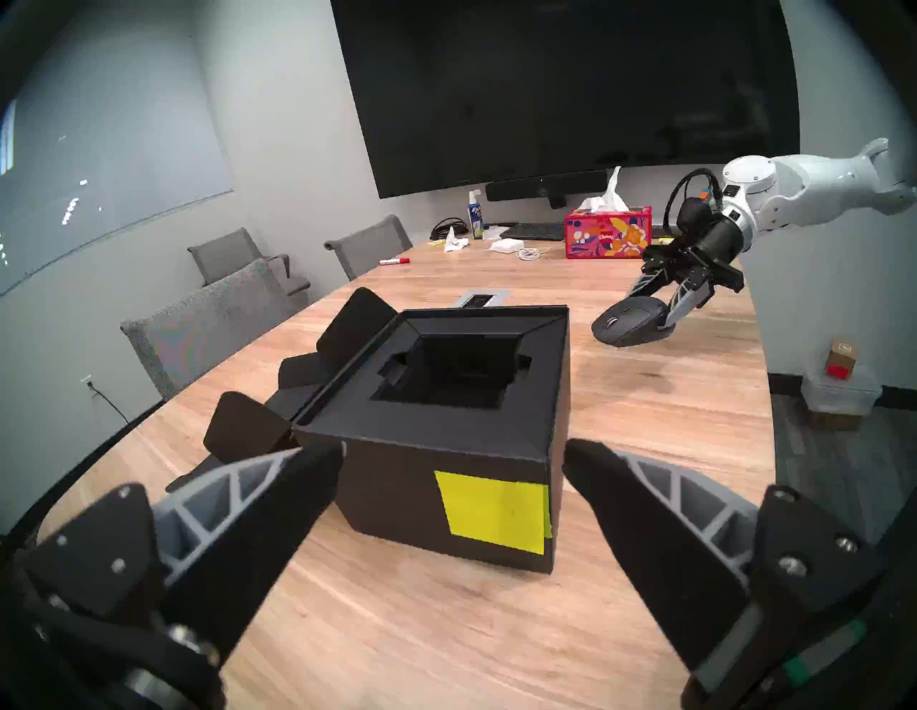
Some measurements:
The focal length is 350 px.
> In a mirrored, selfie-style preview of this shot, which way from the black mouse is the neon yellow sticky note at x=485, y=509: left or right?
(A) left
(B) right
B
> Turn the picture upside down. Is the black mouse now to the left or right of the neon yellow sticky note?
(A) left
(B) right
A
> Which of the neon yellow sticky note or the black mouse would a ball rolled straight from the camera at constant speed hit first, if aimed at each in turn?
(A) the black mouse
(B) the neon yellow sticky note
B
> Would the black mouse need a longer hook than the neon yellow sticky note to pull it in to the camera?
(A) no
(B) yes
B
